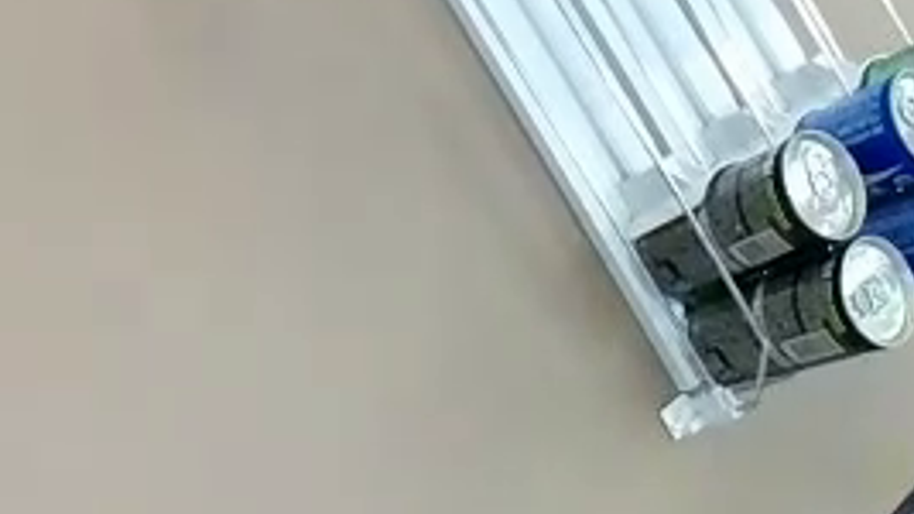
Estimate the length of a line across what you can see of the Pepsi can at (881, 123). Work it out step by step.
True size ≈ 5.3 cm
Edge pixels: (863, 86), (912, 184)
Size in the image = √((912 - 863)² + (184 - 86)²) = 110 px
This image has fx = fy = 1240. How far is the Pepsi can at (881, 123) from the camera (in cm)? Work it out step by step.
Distance = focal length · true size / size in the image = 1240 · 5.3 / 110 = 59.7 cm
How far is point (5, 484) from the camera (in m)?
0.458
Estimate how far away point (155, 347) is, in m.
0.502
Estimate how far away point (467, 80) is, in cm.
61.1
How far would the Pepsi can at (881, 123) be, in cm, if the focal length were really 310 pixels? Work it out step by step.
Distance = focal length · true size / size in the image = 310 · 5.3 / 110 = 14.9 cm
